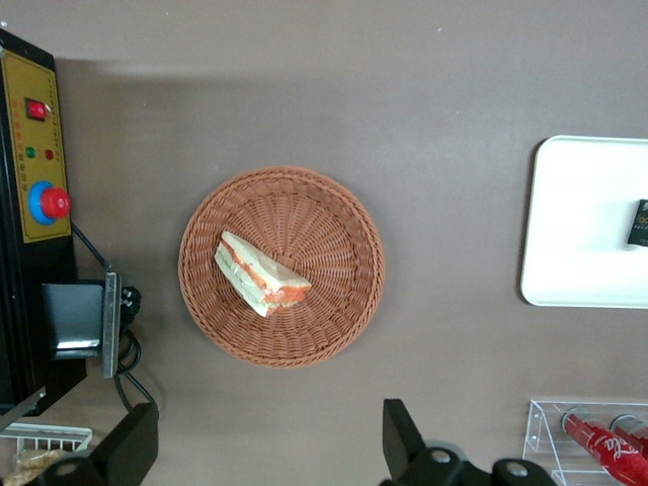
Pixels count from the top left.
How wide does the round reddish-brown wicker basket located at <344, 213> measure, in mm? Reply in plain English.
Width-wise, the round reddish-brown wicker basket located at <344, 213> comes in at 296 mm.
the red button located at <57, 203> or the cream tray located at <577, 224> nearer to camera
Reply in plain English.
In the depth comparison of the red button located at <57, 203> and the cream tray located at <577, 224>, the closer one is the red button.
